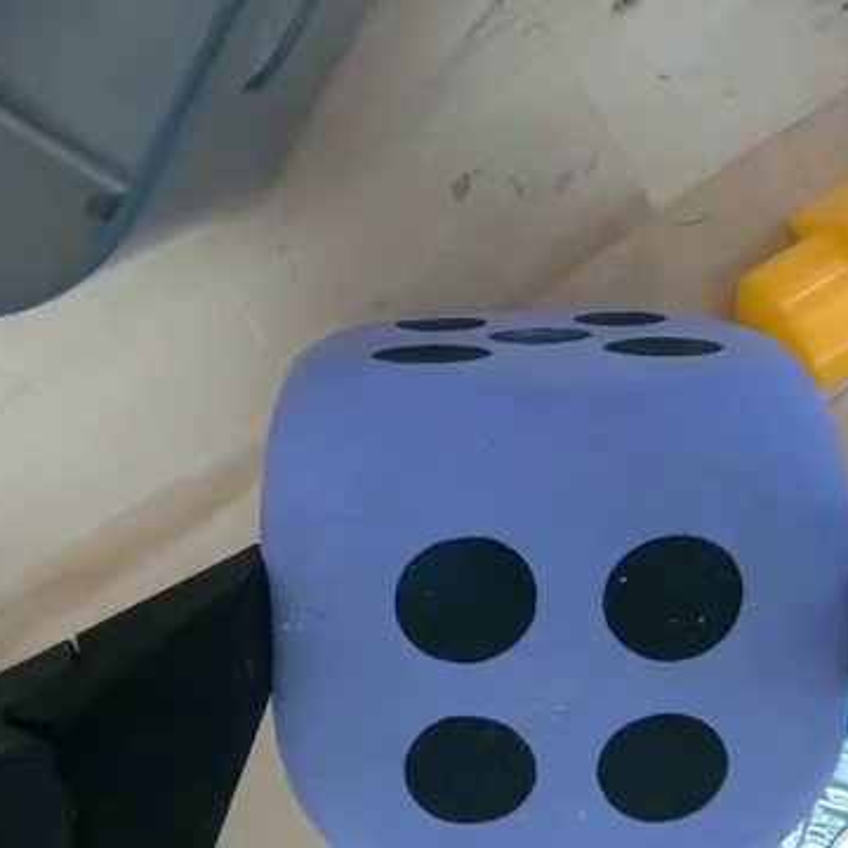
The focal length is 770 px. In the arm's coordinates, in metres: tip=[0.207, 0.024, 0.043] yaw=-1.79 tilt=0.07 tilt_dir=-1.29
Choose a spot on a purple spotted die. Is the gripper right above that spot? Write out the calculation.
Purple spotted die: at (561, 538)
Going straight down, the gripper lands at: (552, 564)
Gap right in the picture ≈ -0.002 m
Gap up in the picture ≈ 0.014 m
Picture right, in the arm's axes = (cos(yaw), sin(yaw)) = (cos(-1.79), sin(-1.79)) = (-0.217, -0.976)
Picture up, in the arm's axes = (-sin(yaw), cos(yaw)) = (0.976, -0.217)
Move = gap right × picture right + gap up × picture up = -0.002 × (-0.217, -0.976) + 0.014 × (0.976, -0.217) = (0.014, -0.001) m
Target = tip + move = (0.207, 0.024) + (0.014, -0.001) = (0.221, 0.023) m
Length of the move = √(0.014² + (-0.001)²) = 0.014 m
Lined up (within 0.02 m)? 0.014 < 0.02, so yes
